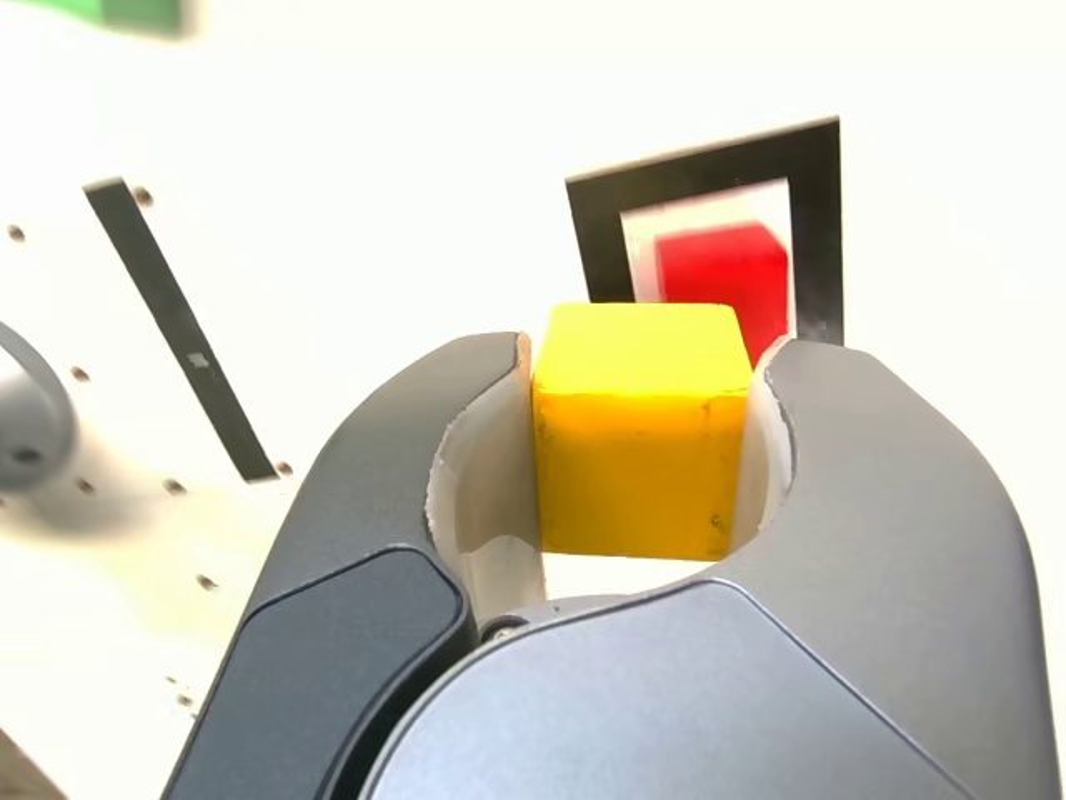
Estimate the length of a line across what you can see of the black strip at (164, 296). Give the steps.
Physical span ≈ 14.6 cm
Opposite edges: (102, 183), (263, 477)
Span in pixels = sqrt((263 - 102)^2 + (477 - 183)^2) = 335 px
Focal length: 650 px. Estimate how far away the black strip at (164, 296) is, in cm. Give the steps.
Distance from the camera = focal length * physical span / span in pixels = 650 * 14.6 / 335 = 28.3 cm
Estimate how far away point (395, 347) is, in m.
0.28
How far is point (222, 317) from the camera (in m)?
0.28
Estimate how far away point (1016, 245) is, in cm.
23.9
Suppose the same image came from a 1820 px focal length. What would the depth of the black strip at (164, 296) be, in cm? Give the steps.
Distance from the camera = focal length * physical span / span in pixels = 1820 * 14.6 / 335 = 79.3 cm
